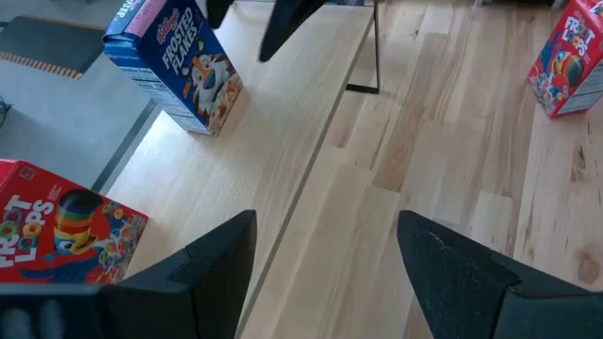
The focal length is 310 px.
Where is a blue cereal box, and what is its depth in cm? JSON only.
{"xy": [162, 45], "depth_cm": 22.9}
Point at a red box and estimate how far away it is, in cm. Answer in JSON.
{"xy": [70, 232], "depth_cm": 21.9}
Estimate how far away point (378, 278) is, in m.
0.355
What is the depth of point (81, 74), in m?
2.200
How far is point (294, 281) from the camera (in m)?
0.377
